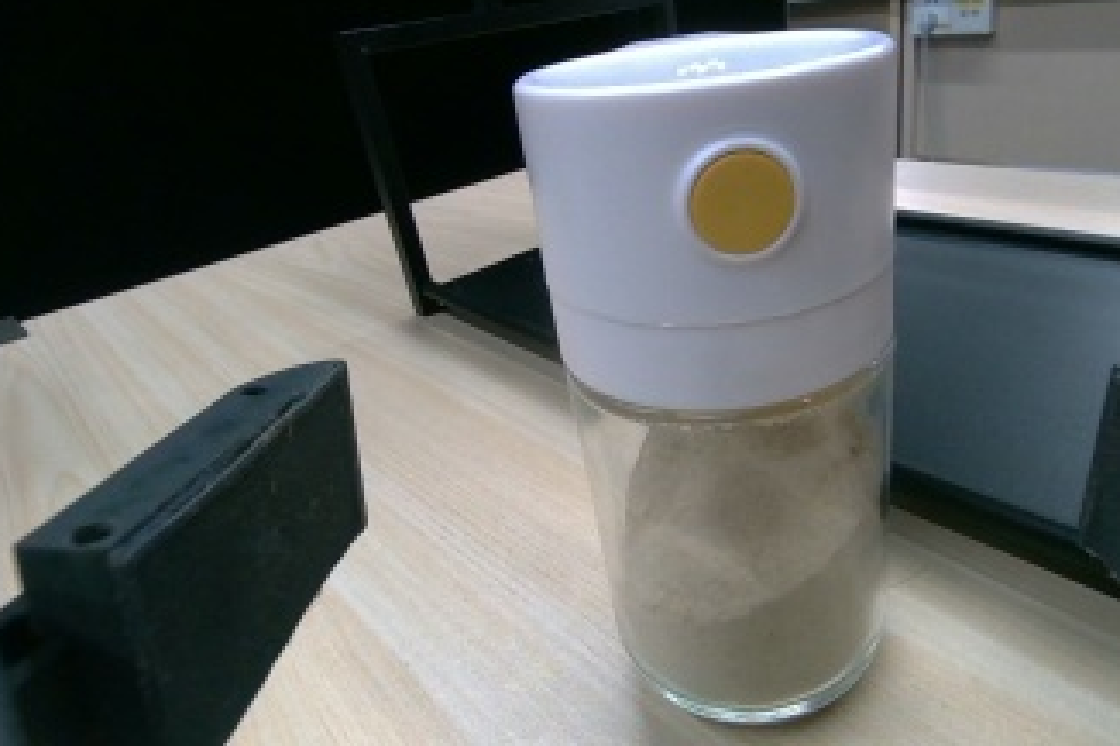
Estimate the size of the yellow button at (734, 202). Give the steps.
Real span: about 1.6 cm
Endpoints: (688, 202), (795, 202)
Span in the image = 795 - 688 = 107 px
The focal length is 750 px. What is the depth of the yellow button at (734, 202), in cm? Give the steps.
Depth = focal length * real span / span in the image = 750 * 1.6 / 107 = 11.2 cm
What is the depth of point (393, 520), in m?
0.26
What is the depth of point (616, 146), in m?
0.11
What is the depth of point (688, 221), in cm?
11.2
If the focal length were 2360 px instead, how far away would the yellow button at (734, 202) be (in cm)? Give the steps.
Depth = focal length * real span / span in the image = 2360 * 1.6 / 107 = 35.3 cm
